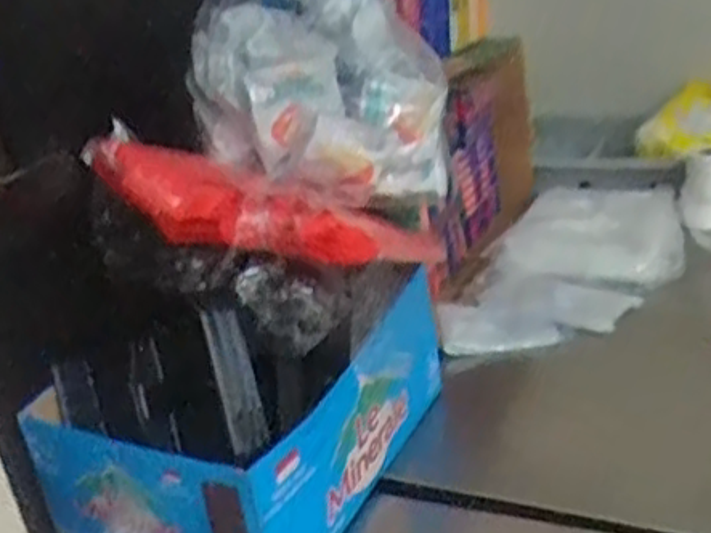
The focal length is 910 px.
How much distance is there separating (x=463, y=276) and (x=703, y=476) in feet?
1.594

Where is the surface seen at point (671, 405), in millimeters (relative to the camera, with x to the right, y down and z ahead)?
(444, 195, 1258)

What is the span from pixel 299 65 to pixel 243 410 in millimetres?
338

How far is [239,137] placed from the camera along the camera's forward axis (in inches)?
35.29

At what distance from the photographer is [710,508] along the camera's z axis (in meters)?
1.398

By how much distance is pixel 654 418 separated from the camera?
1278 millimetres

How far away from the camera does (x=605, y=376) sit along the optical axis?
1223 mm

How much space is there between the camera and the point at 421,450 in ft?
4.238

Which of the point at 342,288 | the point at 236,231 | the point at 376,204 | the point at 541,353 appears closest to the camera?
the point at 236,231

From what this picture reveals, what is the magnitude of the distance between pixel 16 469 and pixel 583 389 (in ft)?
2.404

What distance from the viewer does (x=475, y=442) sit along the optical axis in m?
1.301

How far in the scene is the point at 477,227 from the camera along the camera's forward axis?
138.4cm

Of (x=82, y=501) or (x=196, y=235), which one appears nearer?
(x=196, y=235)

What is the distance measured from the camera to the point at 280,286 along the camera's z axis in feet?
2.607

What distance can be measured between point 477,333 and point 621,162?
507mm

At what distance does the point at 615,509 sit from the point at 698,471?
145 millimetres

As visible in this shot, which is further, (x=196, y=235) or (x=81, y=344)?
(x=81, y=344)

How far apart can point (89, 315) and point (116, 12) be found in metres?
0.280

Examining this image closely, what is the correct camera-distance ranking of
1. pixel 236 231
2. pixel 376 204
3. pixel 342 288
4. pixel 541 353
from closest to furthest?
pixel 236 231 → pixel 342 288 → pixel 376 204 → pixel 541 353

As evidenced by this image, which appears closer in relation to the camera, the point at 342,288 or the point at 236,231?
the point at 236,231

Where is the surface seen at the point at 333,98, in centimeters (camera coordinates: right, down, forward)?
(-2.1, -15.8, 87.0)

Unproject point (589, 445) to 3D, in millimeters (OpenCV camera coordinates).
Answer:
(346, 264, 1326)

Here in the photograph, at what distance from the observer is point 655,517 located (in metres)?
1.400
